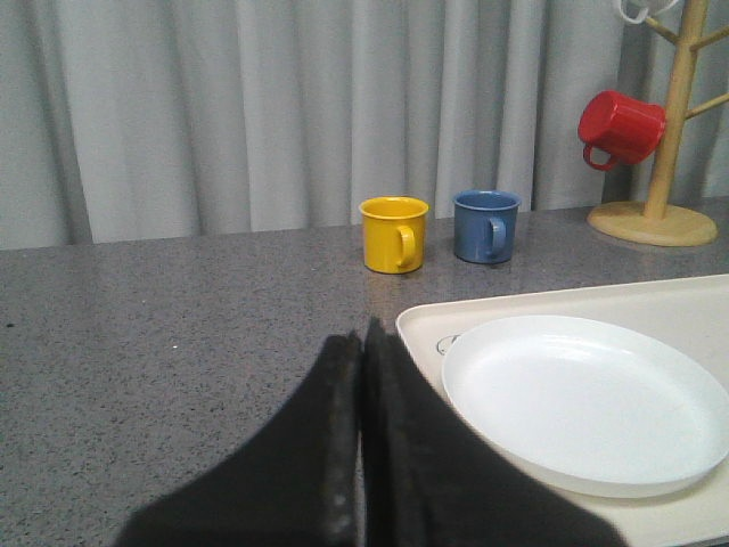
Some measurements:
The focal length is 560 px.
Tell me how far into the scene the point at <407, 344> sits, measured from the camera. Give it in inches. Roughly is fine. About 19 in.
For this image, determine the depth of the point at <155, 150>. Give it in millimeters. About 702 mm.
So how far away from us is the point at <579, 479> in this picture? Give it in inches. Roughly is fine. About 12 in.
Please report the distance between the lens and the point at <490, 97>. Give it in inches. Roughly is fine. About 31 in.
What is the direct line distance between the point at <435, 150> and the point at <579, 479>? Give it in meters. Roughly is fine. About 0.54 m.
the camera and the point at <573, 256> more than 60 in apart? No.
